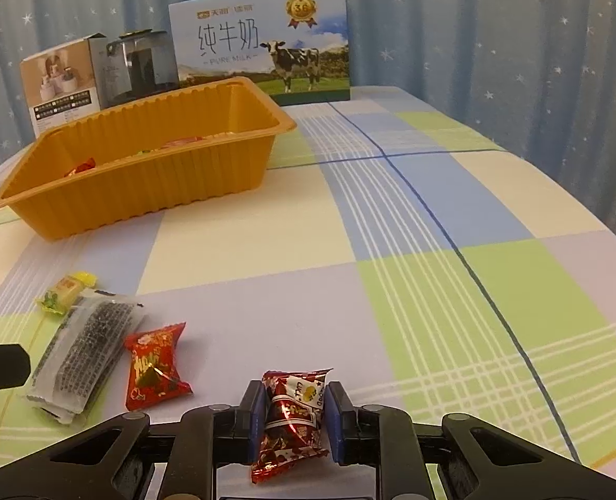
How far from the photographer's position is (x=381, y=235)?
279 mm

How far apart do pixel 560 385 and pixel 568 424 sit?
0.077 feet

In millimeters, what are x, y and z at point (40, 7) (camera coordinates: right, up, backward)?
(-706, 695, -722)

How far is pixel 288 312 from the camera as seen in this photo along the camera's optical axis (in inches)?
8.60

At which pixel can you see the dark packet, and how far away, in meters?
(88,349), 0.173 meters

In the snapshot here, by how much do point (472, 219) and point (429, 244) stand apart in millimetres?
57

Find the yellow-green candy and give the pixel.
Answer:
[67, 292]

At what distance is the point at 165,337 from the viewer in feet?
0.586

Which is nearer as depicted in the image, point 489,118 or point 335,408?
point 335,408

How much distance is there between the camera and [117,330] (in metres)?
0.188

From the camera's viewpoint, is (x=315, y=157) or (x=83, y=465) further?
(x=315, y=157)

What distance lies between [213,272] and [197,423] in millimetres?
178

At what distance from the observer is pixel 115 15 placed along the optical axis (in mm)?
740

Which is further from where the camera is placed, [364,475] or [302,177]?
[302,177]

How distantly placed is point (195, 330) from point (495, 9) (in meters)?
0.833

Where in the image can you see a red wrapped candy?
(294, 419)

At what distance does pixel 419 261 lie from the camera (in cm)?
25.1

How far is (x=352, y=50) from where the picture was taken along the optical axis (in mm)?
735

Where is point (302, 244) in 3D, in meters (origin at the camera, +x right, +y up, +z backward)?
(-0.004, 0.004, -0.274)

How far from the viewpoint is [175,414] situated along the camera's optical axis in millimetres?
162
